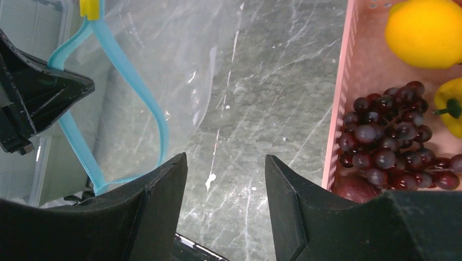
A stop to keep the lemon located at column 424, row 23 from being dragged toward the gripper should go on which side of the lemon located at column 424, row 23, right or left, in the camera's view?
[a] left
[b] right
[a] left
If the camera panned left, would the pink basket located at column 372, row 70's distance from the centre of the view grow?
[a] yes
[b] no
[a] yes
If the camera panned right, would the pink basket located at column 372, row 70's distance from the centre of the view grow?
[a] yes
[b] no
[b] no
In a Cartesian frame with y pointing up over the image, would subtracting the y of the lemon located at column 424, row 23 from the y of the yellow bell pepper located at column 448, row 95 give a negative or positive number?
[a] positive
[b] negative
[b] negative
